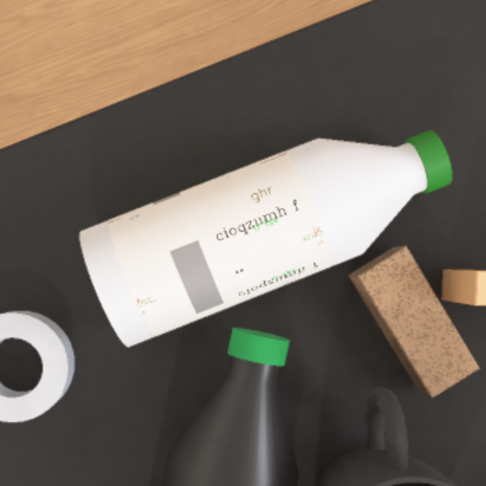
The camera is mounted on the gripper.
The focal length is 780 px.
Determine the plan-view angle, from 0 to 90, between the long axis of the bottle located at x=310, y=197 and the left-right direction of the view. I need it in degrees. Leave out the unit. 22
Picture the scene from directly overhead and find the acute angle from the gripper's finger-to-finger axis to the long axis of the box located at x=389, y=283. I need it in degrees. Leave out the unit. 59
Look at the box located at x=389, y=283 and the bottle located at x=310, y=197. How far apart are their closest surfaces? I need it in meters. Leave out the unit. 0.009
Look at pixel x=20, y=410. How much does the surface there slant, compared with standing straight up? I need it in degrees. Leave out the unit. 90
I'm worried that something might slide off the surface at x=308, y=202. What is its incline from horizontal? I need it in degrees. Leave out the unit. 4
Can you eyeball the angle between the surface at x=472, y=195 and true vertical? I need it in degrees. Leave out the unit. 90
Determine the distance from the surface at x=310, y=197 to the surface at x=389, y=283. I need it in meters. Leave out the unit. 0.070
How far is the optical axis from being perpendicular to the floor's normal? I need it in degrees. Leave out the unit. 88
